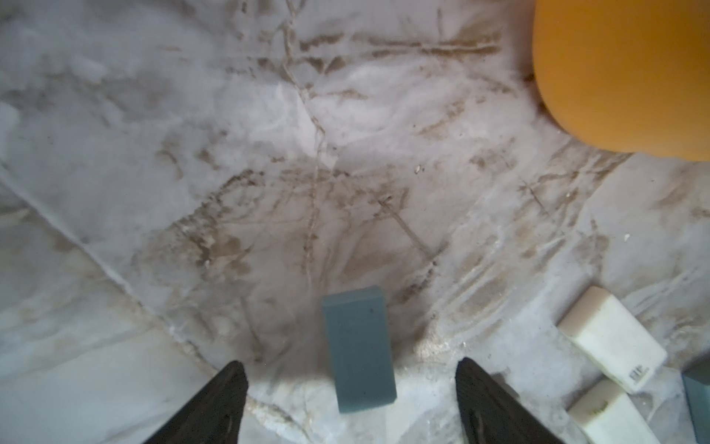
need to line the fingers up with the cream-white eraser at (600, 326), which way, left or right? Right.
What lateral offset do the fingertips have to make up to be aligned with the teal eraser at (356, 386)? 0.2 centimetres right.
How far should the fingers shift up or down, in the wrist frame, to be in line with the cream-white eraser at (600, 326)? 0.6 centimetres up.
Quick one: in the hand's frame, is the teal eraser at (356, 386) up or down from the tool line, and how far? 0.6 centimetres down.
